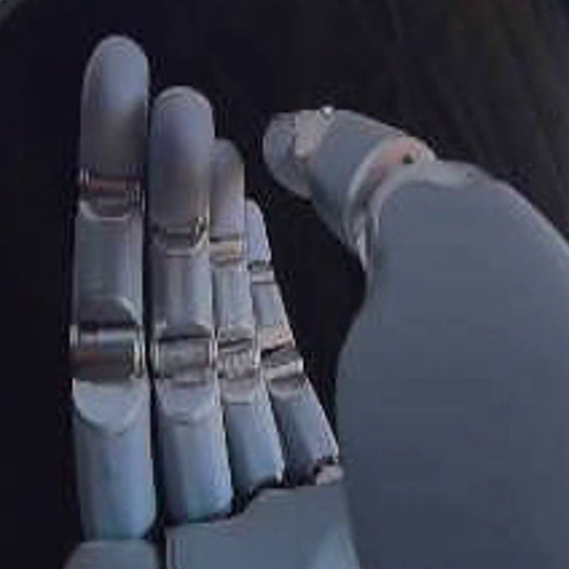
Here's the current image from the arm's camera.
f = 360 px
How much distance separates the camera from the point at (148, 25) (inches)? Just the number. 9.2
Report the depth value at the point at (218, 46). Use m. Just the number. 0.266
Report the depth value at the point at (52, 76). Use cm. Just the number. 20.1
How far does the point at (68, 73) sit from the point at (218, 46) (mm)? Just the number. 117
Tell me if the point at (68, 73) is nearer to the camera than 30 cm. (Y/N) Y.
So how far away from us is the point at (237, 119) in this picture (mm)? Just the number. 281
